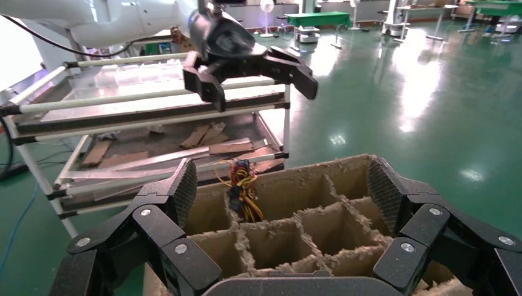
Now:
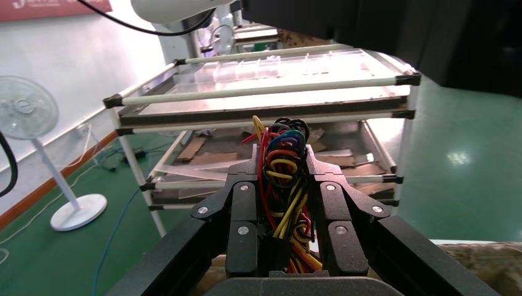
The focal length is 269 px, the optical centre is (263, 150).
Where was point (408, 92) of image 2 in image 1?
[284, 89]
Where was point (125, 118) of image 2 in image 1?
[23, 126]
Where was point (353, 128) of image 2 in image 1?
[249, 120]
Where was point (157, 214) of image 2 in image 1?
[69, 222]
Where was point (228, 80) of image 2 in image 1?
[131, 83]
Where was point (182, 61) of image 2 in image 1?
[74, 64]
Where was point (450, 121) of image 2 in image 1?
[324, 109]
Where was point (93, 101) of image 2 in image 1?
out of view
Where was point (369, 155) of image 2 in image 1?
[264, 140]
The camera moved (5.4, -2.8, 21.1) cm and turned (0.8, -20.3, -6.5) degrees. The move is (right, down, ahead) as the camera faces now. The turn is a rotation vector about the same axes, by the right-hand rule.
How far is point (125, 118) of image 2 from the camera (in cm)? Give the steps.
Match in image 1: (23, 126)
Lens distortion: small
Without the rotation = (23, 126) rotated by (-0.8, 20.3, 6.5) degrees = (160, 117)
Disparity in x = 160 − 125 = 35 px
Pixels from centre = 160 − 263 = -103 px
Depth = (focal length × move right − pixels from centre × move ahead) ÷ disparity = (269 × 5.4 − (-103) × 21.1) ÷ 35 = (1452.6 − (-2173.3)) ÷ 35 = 3625.9 ÷ 35 = 103.6 cm
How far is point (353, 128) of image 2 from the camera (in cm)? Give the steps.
Match in image 1: (249, 120)
Lens distortion: small
Without the rotation = (249, 120) rotated by (-0.8, 20.3, 6.5) degrees = (350, 127)
Disparity in x = 350 − 353 = -3 px, too small to triangulate
Depth by eye ≈ 157.7 cm
